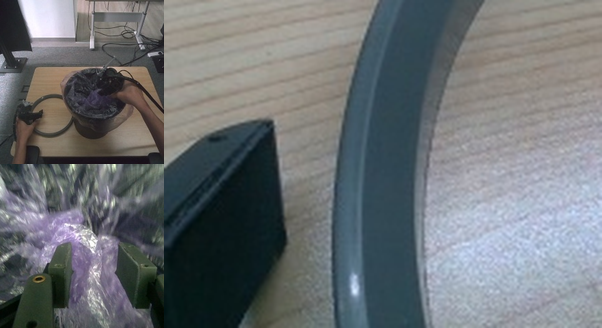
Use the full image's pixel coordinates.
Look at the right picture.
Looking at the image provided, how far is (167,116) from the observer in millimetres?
122

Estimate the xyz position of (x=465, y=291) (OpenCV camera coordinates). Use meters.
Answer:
(0.015, 0.023, 0.100)

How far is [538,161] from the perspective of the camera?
0.353 ft

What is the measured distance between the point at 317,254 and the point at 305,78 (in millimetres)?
39

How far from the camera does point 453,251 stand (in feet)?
0.337

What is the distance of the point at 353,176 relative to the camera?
85mm

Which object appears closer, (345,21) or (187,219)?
(187,219)

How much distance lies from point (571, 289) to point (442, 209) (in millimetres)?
28

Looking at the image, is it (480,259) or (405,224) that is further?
(480,259)

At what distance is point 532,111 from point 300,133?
0.049 m

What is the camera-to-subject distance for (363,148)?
0.085 m

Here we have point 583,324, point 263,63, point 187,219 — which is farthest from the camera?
point 263,63

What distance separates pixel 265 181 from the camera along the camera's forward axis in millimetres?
88

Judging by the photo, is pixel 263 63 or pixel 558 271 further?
pixel 263 63

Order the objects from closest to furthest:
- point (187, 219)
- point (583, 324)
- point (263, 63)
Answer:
point (187, 219) < point (583, 324) < point (263, 63)

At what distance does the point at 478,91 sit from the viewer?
0.379 ft

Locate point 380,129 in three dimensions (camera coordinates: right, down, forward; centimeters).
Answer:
(0.0, -0.5, 8.4)

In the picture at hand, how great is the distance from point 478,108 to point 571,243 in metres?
0.034

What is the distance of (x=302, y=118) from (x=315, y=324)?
0.042 meters

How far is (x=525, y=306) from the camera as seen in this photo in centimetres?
9.7

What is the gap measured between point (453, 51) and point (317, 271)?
52 mm

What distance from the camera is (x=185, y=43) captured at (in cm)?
12.9

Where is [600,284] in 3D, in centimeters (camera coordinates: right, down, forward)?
(4.0, 2.2, 9.7)
